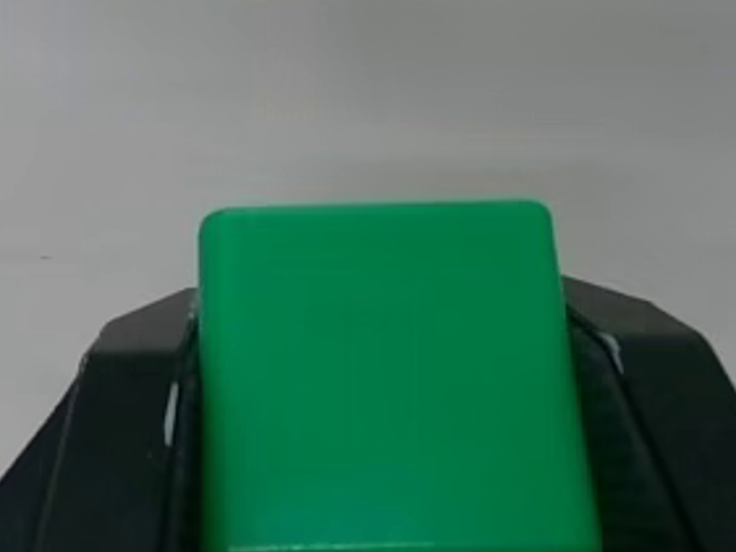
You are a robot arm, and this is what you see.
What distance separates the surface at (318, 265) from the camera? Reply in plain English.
Looking through the camera, the surface at (318, 265) is about 0.081 m away.

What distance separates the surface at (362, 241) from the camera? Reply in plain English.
Looking through the camera, the surface at (362, 241) is about 0.082 m away.

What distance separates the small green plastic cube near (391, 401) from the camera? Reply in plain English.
Looking through the camera, the small green plastic cube near (391, 401) is about 0.074 m away.

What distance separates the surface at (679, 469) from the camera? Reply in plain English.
Looking through the camera, the surface at (679, 469) is about 0.068 m away.

